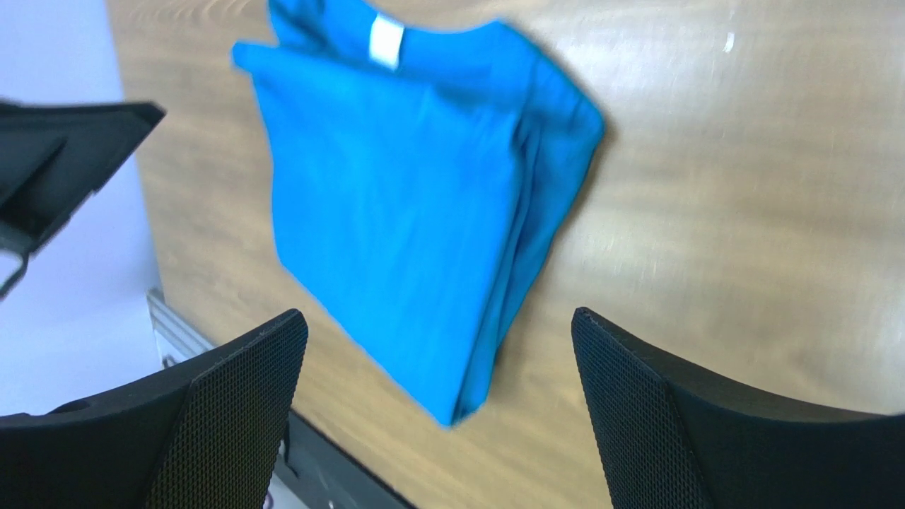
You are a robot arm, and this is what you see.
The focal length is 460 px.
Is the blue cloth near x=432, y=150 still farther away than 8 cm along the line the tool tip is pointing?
Yes.
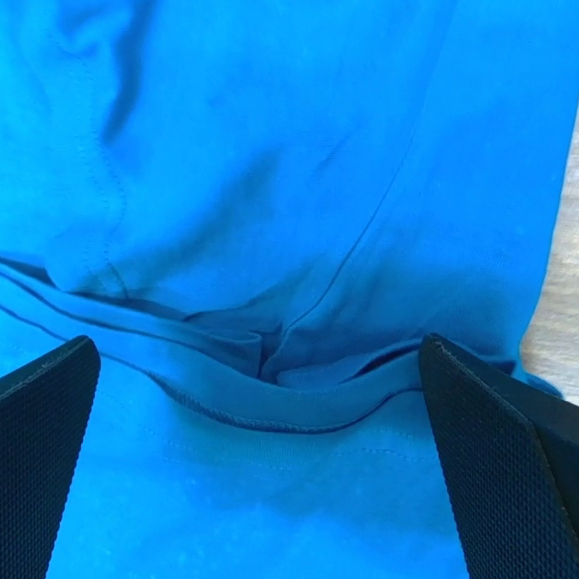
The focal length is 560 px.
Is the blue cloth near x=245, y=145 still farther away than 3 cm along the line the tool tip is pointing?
Yes.
